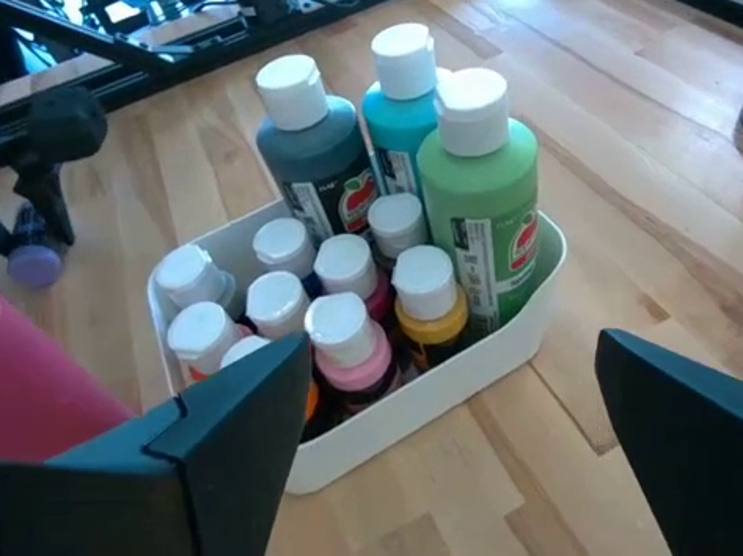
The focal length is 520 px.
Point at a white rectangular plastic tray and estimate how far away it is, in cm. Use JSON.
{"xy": [329, 456], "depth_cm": 24.7}
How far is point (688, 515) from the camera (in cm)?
7.9
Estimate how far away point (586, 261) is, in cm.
33.7
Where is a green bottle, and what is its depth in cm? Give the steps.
Location: (478, 153)
Edge pixels: (426, 202), (536, 202)
Span in the image = 536 − 426 = 110 px
True span ≈ 4.5 cm
Distance from the camera = focal length × true span ÷ span in the image = 520 × 4.5 ÷ 110 = 21.3 cm
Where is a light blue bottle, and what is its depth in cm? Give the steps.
Location: (398, 102)
Edge pixels: (392, 194), (406, 24)
Span in the image = √((406 − 392)² + (194 − 24)²) = 171 px
True span ≈ 8.0 cm
Distance from the camera = focal length × true span ÷ span in the image = 520 × 8.0 ÷ 171 = 24.3 cm
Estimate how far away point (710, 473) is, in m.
0.074
